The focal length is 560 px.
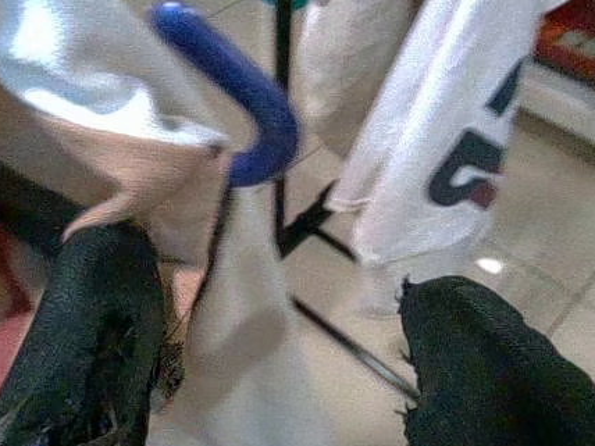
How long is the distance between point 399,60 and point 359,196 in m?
0.113

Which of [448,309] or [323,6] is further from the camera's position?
[323,6]

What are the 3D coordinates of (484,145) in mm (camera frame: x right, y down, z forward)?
(125, -52, 390)

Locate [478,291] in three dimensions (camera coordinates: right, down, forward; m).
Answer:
(0.028, 0.011, 0.090)

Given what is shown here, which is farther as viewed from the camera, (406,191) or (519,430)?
(406,191)

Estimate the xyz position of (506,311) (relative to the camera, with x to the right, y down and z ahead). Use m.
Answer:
(0.030, 0.013, 0.084)

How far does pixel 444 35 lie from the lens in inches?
12.66

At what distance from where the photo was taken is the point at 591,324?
0.934m

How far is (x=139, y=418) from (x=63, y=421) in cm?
1.6

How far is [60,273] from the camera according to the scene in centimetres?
7.4

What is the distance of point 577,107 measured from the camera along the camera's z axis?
1.072m

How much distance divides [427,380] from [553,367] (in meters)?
0.022

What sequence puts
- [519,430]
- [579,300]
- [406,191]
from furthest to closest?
[579,300], [406,191], [519,430]

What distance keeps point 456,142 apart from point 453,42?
7.7 centimetres

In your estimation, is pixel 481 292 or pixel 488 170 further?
pixel 488 170

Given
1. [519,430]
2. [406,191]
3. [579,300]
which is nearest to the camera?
[519,430]

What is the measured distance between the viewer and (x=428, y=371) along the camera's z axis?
0.089 m

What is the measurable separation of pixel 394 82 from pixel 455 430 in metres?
0.305

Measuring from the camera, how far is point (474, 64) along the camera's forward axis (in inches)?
13.23

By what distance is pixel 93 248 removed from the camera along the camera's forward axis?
3.00 inches

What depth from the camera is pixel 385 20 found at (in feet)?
1.343

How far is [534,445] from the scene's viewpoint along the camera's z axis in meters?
0.066

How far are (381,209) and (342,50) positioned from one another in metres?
0.125
